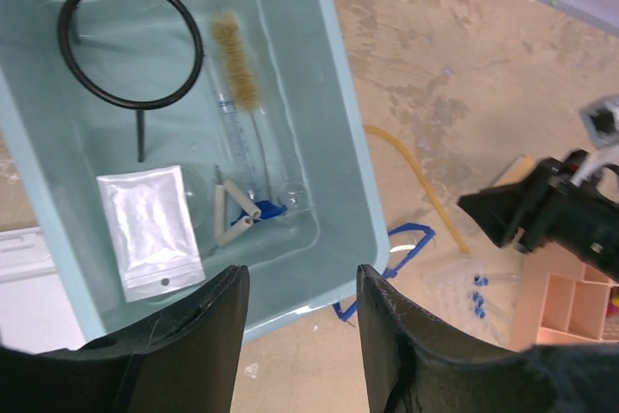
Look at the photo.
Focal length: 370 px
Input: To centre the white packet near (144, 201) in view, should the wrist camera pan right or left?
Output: Left.
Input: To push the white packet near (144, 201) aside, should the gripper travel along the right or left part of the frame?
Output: Left.
